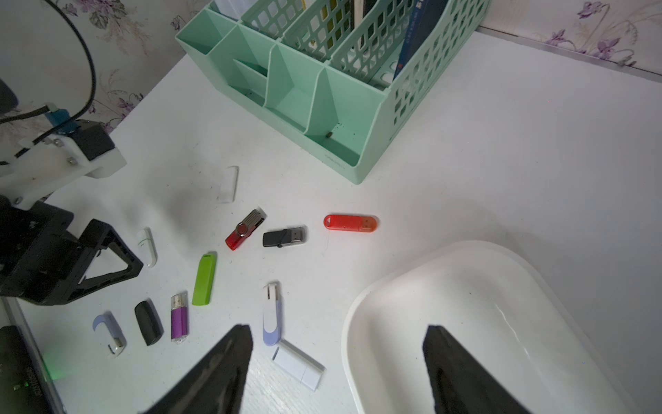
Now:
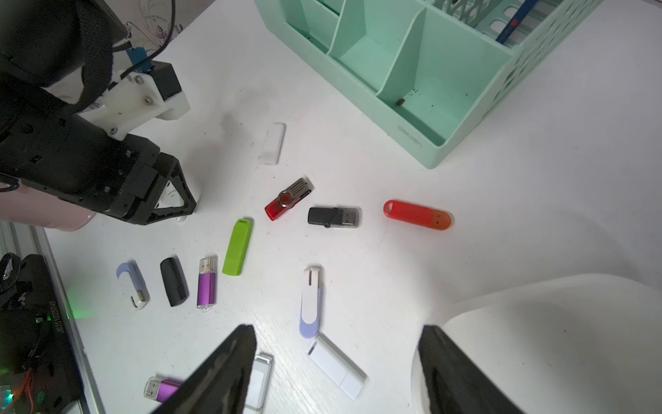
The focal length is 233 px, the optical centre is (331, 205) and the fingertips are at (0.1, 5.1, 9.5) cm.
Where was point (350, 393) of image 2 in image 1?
[310, 385]
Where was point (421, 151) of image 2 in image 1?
[345, 172]
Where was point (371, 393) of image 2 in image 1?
[329, 381]
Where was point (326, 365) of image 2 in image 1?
[289, 365]
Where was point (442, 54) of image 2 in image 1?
[346, 97]
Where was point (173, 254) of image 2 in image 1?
[146, 297]
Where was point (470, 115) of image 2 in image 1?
[369, 141]
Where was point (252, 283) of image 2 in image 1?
[220, 308]
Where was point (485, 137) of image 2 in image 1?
[397, 152]
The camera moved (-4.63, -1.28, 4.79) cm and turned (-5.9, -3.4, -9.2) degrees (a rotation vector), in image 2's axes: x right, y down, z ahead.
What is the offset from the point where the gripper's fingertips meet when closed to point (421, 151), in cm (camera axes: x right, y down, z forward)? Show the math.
In image 1: (345, 172)
Lens distortion: small
Corrected for the turn = (345, 172) rotated by (5.9, 3.4, 9.2) degrees = (367, 151)
Disparity in x = 367 − 421 = -54 px
Pixels from centre = 367 − 331 = 36 px
Depth = (focal length × move right − pixels from centre × move ahead) / disparity = (233 × (-4.63) − 36 × 4.79) / (-54) = (-1078.79 − 172.44) / (-54) = -1251.23 / (-54) = 23.2 cm
Right of the camera ≈ 9.0 cm
Down from the camera ≈ -5.0 cm
From the fingertips = (right, down, depth) − fingertips = (9.0, -5.0, 23.2) − (0.1, 5.1, 9.5) = (8.9, -10.1, 13.7) cm
Would closing now pinch that exact spot? no
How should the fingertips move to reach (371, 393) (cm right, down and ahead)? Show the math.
In image 1: (329, 381)
Lens distortion: small
Corrected for the turn = (329, 381) rotated by (5.9, 3.4, 9.2) degrees = (318, 344)
Disparity in x = 318 − 371 = -53 px
Pixels from centre = 318 − 331 = -13 px
Depth = (focal length × move right − pixels from centre × move ahead) / disparity = (233 × (-4.63) − (-13) × 4.79) / (-53) = (-1078.79 − (-62.27)) / (-53) = -1016.52 / (-53) = 19.2 cm
Right of the camera ≈ 3.3 cm
Down from the camera ≈ 14.5 cm
From the fingertips = (right, down, depth) − fingertips = (3.3, 14.5, 19.2) − (0.1, 5.1, 9.5) = (3.2, 9.4, 9.7) cm
Would closing now pinch that exact spot? no
